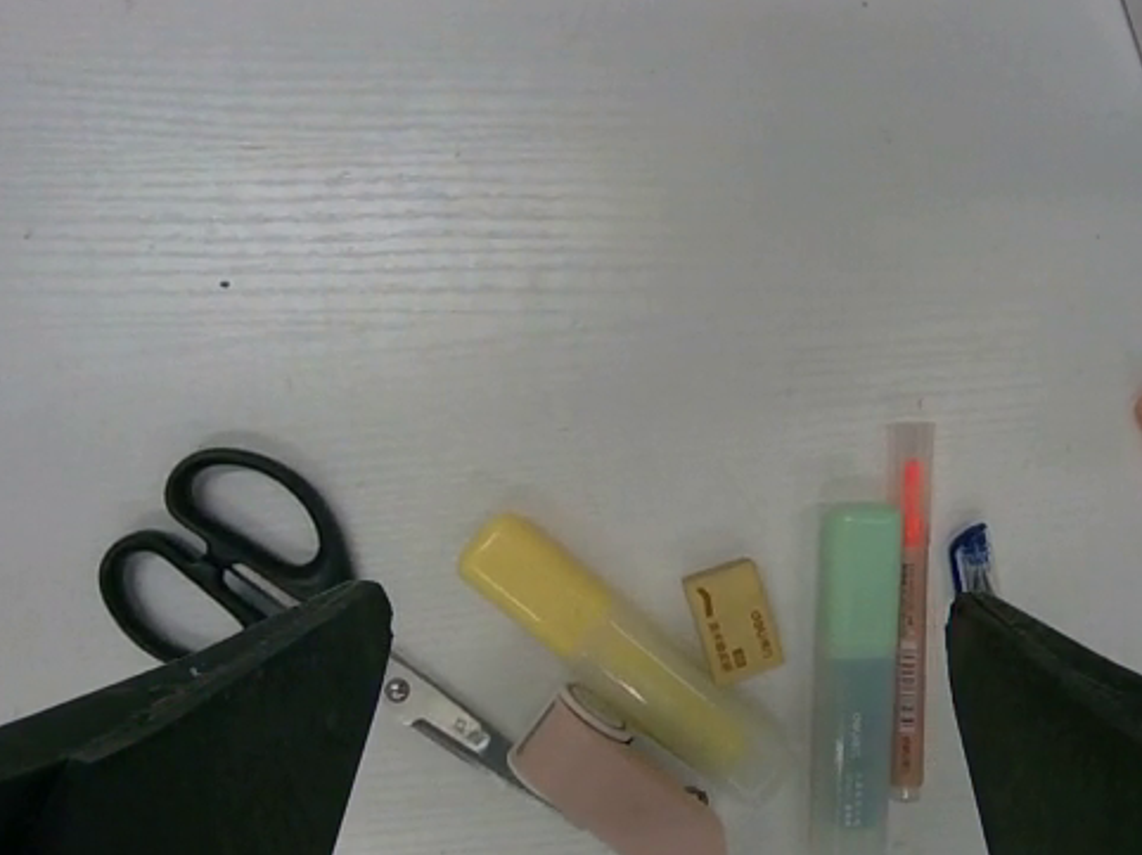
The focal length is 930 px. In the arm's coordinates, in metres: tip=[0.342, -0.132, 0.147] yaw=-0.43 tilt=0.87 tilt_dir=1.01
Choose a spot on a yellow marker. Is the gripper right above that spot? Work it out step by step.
Yellow marker: at (512, 562)
Where the gripper would land: (609, 544)
Gap right in the image ≈ -0.028 m
Gap up in the image ≈ -0.004 m
Image right, in the arm's axes = (cos(yaw), sin(yaw)) = (cos(-0.43), sin(-0.43)) = (0.909, -0.417)
Image up, in the arm's axes = (-sin(yaw), cos(yaw)) = (0.417, 0.909)
Move = gap right * image right + gap up * image up = -0.028 * (0.909, -0.417) + (-0.004) * (0.417, 0.909) = (-0.027, 0.008) m
Goal = tip + move = (0.342, -0.132) + (-0.027, 0.008) = (0.315, -0.124) m
Length of the move = sqrt((-0.027)^2 + 0.008^2) = 0.028 m
Lined up (within 0.02 m)? 0.028 >= 0.02, so no
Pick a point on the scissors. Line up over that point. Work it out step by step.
Scissors: at (235, 569)
Where the gripper would land: (609, 544)
Gap right in the image ≈ -0.106 m
Gap up in the image ≈ -0.007 m
Image right, in the arm's axes = (cos(yaw), sin(yaw)) = (cos(-0.43), sin(-0.43)) = (0.909, -0.417)
Image up, in the arm's axes = (-sin(yaw), cos(yaw)) = (0.417, 0.909)
Move = gap right * image right + gap up * image up = -0.106 * (0.909, -0.417) + (-0.007) * (0.417, 0.909) = (-0.099, 0.038) m
Goal = tip + move = (0.342, -0.132) + (-0.099, 0.038) = (0.243, -0.094) m
Length of the move = sqrt((-0.099)^2 + 0.038^2) = 0.106 m
Lined up to begin with (within 0.02 m)? 0.106 >= 0.02, so no
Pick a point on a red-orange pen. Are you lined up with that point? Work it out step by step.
Red-orange pen: at (908, 436)
Where the gripper would land: (609, 544)
Gap right in the image ≈ 0.092 m
Gap up in the image ≈ 0.033 m
Image right, in the arm's axes = (cos(yaw), sin(yaw)) = (cos(-0.43), sin(-0.43)) = (0.909, -0.417)
Image up, in the arm's axes = (-sin(yaw), cos(yaw)) = (0.417, 0.909)
Move = gap right * image right + gap up * image up = 0.092 * (0.909, -0.417) + 0.033 * (0.417, 0.909) = (0.097, -0.008) m
Goal = tip + move = (0.342, -0.132) + (0.097, -0.008) = (0.439, -0.140) m
Length of the move = sqrt(0.097^2 + (-0.008)^2) = 0.097 m
Lined up (within 0.02 m)? 0.097 >= 0.02, so no
